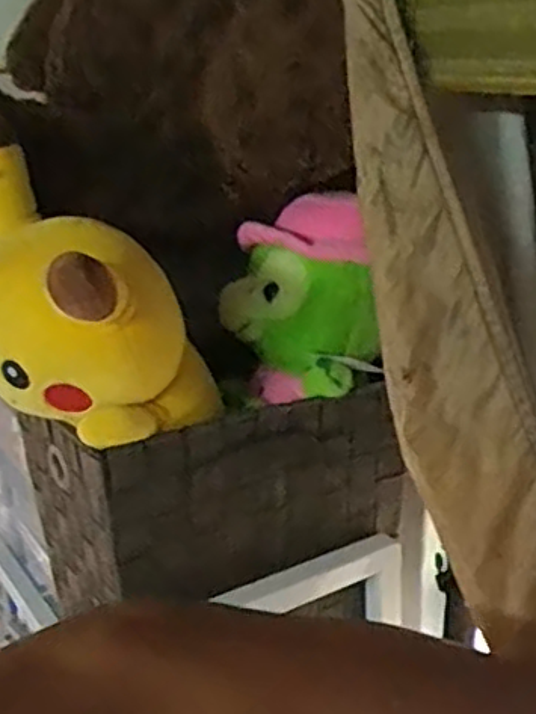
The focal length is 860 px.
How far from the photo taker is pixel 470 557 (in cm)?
36.8

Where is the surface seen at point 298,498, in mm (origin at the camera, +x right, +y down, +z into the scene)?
(22, 103, 618)

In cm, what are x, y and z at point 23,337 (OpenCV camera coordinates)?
(-14.6, -1.1, 52.0)

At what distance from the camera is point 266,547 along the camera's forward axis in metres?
0.611

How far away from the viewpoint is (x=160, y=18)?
62.2 centimetres

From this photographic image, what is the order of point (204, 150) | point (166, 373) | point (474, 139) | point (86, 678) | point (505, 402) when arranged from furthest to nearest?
point (204, 150), point (166, 373), point (474, 139), point (505, 402), point (86, 678)

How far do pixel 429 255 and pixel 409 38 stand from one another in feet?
0.323

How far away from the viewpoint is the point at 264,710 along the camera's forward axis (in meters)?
0.270

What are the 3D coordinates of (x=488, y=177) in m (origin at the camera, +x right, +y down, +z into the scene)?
(0.120, -0.097, 0.475)

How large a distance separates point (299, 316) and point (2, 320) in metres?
0.205

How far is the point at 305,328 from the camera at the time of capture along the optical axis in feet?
2.003

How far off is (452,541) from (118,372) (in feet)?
0.737

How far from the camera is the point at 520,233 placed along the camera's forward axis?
462 millimetres

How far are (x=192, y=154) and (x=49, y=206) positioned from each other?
0.337 ft

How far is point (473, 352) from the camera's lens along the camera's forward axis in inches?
15.02

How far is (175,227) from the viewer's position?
62.7 cm

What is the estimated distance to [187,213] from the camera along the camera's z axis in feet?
2.040

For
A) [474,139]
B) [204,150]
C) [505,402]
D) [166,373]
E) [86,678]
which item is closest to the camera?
[86,678]

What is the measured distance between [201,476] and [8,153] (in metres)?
0.231

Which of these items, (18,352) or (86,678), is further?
(18,352)

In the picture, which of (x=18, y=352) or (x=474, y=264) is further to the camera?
(x=18, y=352)

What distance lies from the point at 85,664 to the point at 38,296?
0.287 m

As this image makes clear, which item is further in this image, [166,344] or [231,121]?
[231,121]
